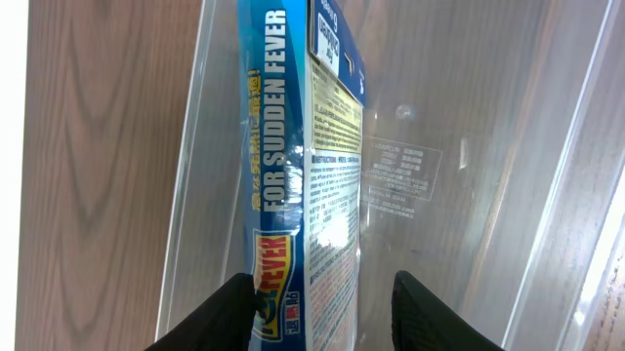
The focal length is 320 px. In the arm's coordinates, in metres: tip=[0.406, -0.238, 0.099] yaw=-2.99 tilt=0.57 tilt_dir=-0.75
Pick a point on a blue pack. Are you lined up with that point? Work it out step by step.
Blue pack: pixel (300, 62)
Where the gripper would land: (311, 288)
Gap right in the picture ≈ -0.002 m
Gap up in the picture ≈ 0.065 m
Picture right, in the arm's axes = (cos(yaw), sin(yaw)) = (cos(-2.99), sin(-2.99)) = (-0.989, -0.151)
Picture up, in the arm's axes = (-sin(yaw), cos(yaw)) = (0.151, -0.989)
Move = gap right * picture right + gap up * picture up = -0.002 * (-0.989, -0.151) + 0.065 * (0.151, -0.989) = (0.012, -0.064) m
Goal = tip + move = (0.406, -0.238) + (0.012, -0.064) = (0.418, -0.302) m
Length of the move = sqrt(0.012^2 + (-0.064)^2) = 0.065 m
Lined up (within 0.02 m)? 0.065 >= 0.02, so no
